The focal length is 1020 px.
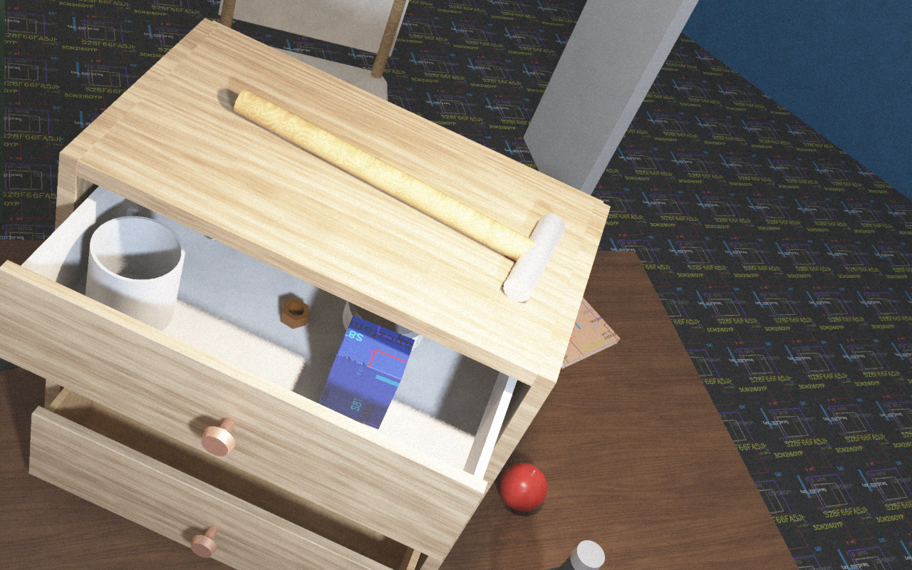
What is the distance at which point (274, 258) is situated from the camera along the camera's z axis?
89.4cm

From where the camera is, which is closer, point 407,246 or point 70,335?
point 70,335

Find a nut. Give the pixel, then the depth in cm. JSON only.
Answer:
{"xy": [297, 308], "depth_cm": 102.4}

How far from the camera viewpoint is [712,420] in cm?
153.2

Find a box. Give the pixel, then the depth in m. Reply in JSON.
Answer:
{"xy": [366, 372], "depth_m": 0.912}

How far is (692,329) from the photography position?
2992 mm

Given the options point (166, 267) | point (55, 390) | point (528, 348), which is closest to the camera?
point (528, 348)

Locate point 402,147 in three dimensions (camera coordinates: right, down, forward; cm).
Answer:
(-5.5, -14.1, 104.6)

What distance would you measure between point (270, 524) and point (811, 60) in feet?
11.406

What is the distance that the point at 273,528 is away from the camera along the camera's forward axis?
1.043 meters

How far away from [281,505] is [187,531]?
0.124 m

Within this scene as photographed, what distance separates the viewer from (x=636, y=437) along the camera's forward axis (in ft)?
4.793

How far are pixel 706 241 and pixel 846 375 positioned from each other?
1.965ft

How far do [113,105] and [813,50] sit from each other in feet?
11.467

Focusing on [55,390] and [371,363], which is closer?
[371,363]

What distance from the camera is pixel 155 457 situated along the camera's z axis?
1176 mm

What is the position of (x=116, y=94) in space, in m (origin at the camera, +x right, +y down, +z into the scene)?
(-0.961, -0.540, 2.890)

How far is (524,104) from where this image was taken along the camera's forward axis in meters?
3.511

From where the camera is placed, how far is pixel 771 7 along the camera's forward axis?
396.0 centimetres
